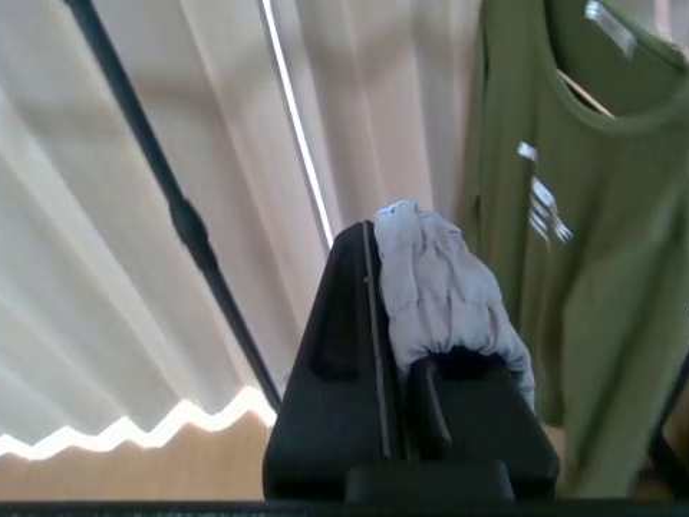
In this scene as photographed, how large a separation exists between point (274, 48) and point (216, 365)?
0.75m

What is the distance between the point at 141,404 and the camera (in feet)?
3.93

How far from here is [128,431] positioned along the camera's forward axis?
4.230ft

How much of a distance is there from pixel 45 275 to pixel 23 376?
0.37m

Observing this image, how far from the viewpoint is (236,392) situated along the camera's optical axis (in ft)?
3.92

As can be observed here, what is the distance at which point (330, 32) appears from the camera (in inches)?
24.13

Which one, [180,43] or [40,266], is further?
[40,266]

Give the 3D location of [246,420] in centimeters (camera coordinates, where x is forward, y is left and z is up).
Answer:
(128.5, 27.1, -44.5)

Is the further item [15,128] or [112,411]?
[112,411]

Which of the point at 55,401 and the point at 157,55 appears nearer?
the point at 157,55

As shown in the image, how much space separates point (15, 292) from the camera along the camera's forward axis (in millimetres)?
890

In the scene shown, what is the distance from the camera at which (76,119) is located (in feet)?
2.15

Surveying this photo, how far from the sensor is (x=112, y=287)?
0.91 meters

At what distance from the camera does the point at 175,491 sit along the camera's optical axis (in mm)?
1175

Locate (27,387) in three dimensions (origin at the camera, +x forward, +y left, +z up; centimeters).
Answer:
(110.5, 75.5, -30.7)

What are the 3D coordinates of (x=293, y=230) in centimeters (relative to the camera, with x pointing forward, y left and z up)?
(83.9, 9.1, 5.1)

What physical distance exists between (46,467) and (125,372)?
48.7 centimetres

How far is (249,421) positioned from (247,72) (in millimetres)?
960

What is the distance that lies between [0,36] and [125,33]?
151mm

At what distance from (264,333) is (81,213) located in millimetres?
442

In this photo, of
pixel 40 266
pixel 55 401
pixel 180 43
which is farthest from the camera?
pixel 55 401

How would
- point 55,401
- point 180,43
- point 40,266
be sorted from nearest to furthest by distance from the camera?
point 180,43 < point 40,266 < point 55,401

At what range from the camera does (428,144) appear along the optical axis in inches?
29.56
